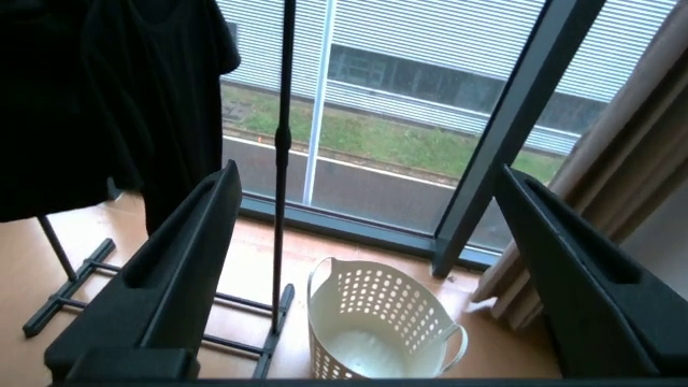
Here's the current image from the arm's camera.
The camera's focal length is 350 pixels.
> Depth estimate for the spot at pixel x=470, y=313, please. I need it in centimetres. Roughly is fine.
approximately 137 cm
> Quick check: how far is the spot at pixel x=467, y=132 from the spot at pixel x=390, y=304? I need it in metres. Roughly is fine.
approximately 0.74 m
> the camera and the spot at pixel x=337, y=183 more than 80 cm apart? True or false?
true
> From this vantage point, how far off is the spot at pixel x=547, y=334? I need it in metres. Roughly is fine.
approximately 1.35 m
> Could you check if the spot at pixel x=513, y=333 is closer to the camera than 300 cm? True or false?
true
